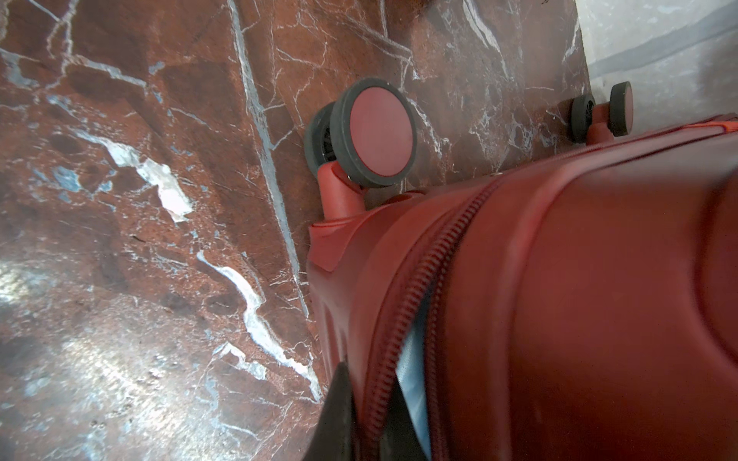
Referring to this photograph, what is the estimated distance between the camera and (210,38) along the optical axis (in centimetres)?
14.1

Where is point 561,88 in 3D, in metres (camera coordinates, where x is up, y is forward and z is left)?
(0.159, 0.313, -0.235)

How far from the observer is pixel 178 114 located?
137 millimetres

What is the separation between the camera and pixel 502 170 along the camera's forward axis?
27.0 centimetres

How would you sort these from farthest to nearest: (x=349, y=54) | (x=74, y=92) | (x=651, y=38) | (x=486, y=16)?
(x=651, y=38)
(x=486, y=16)
(x=349, y=54)
(x=74, y=92)

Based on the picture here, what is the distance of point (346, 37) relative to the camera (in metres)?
0.178

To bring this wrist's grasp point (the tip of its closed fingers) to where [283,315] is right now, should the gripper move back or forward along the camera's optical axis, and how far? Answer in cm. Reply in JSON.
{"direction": "forward", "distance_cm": 7.6}

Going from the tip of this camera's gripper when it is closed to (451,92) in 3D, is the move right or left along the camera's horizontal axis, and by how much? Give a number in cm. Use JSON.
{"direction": "right", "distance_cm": 7.3}

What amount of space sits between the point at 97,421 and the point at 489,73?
0.363 meters

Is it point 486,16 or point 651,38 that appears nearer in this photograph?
point 486,16

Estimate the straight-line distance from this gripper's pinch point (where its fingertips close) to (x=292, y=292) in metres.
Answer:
0.093

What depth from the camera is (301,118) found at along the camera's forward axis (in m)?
0.168

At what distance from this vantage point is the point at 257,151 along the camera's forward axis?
0.156m

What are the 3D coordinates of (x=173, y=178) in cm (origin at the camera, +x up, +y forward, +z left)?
(2.5, 13.8, 10.3)

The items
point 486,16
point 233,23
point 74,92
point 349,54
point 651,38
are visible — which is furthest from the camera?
point 651,38

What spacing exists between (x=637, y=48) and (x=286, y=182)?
17.53 inches

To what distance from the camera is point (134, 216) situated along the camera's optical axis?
13.1cm

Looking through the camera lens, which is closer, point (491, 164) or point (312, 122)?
point (312, 122)

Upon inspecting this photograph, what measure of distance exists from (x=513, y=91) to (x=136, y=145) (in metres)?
0.317

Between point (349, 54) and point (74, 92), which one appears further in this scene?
point (349, 54)

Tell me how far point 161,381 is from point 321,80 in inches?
7.57

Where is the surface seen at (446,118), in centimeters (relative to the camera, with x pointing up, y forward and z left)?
(9.1, 22.8, -7.0)

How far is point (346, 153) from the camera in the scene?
0.401ft

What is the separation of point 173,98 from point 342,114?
9.2 centimetres

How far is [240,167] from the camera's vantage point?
0.153 meters

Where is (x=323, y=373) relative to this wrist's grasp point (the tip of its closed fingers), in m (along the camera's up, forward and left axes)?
(-0.048, 0.093, 0.032)

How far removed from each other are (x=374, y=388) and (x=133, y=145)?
0.510ft
